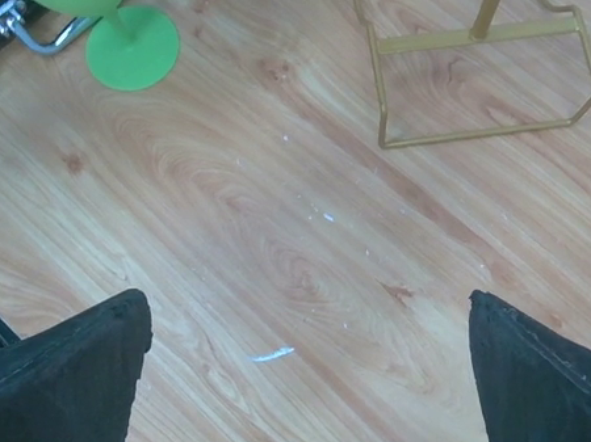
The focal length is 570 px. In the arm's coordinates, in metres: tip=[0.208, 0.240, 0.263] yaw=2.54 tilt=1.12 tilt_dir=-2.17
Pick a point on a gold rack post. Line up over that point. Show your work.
Gold rack post: at (486, 32)
Going straight down, the gripper lands at: (323, 347)
Error right in the image ≈ 0.114 m
Error up in the image ≈ 0.209 m
Image right, in the arm's axes = (cos(yaw), sin(yaw)) = (cos(2.54), sin(2.54)) = (-0.824, 0.566)
Image up, in the arm's axes = (-sin(yaw), cos(yaw)) = (-0.566, -0.824)
Move = error right × image right + error up × image up = 0.114 × (-0.824, 0.566) + 0.209 × (-0.566, -0.824) = (-0.212, -0.108) m
New position = tip + move = (0.208, 0.240) + (-0.212, -0.108) = (-0.004, 0.132) m
Length of the move = √((-0.212)² + (-0.108)²) = 0.238 m
Lined up before the move (within 0.02 m)? 0.238 ≥ 0.02, so no
